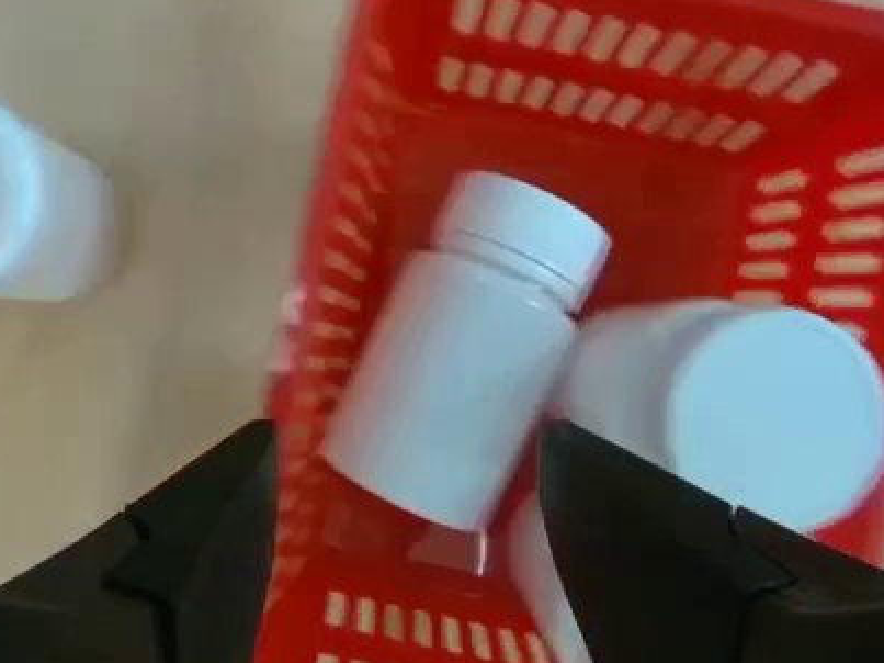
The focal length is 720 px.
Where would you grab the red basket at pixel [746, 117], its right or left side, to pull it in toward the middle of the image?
left
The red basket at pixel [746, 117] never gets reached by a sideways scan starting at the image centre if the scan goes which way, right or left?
left
